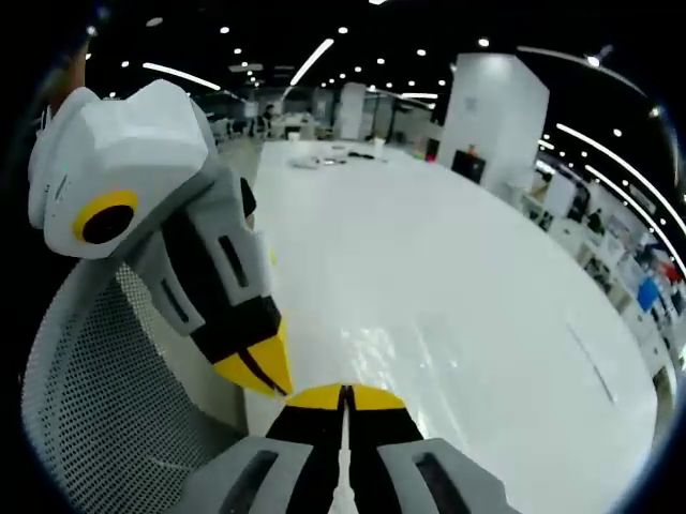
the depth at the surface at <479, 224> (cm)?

58.7 centimeters

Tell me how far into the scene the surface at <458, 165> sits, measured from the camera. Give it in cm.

224.5 centimeters

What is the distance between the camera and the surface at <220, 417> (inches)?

6.0 inches

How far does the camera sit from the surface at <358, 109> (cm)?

416.4 centimeters

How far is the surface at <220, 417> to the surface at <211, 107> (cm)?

606.4 centimeters

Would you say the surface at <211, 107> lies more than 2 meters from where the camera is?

Yes

